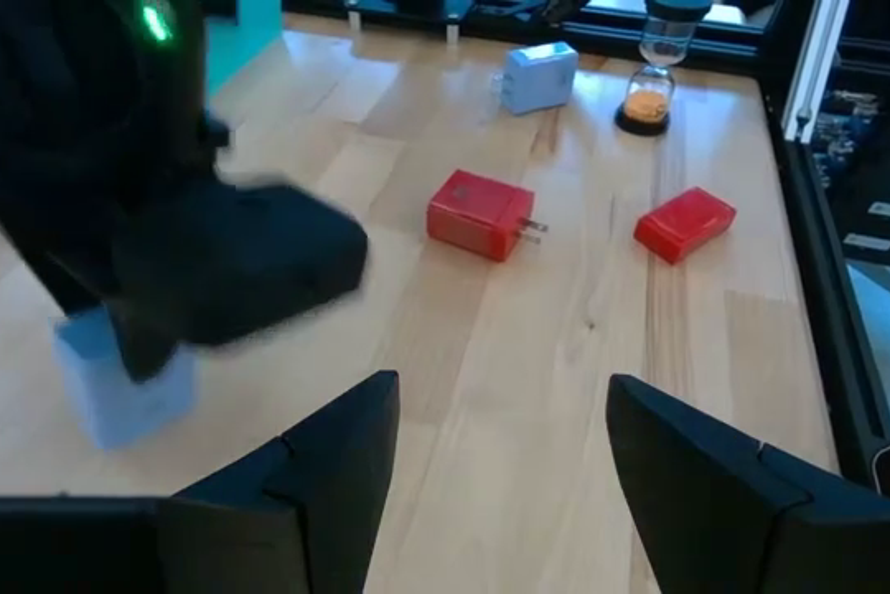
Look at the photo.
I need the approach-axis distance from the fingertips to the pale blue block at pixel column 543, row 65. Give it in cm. 37.0 centimeters.
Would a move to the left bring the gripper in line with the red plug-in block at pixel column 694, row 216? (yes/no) No.
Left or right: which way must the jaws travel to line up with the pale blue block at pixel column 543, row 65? Right.
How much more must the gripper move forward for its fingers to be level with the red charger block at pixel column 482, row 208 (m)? 0.232 meters.
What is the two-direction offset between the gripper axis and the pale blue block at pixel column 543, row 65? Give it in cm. Right: 6.2 centimeters, up: 8.9 centimeters.
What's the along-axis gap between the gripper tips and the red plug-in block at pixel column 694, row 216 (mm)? 249 millimeters.
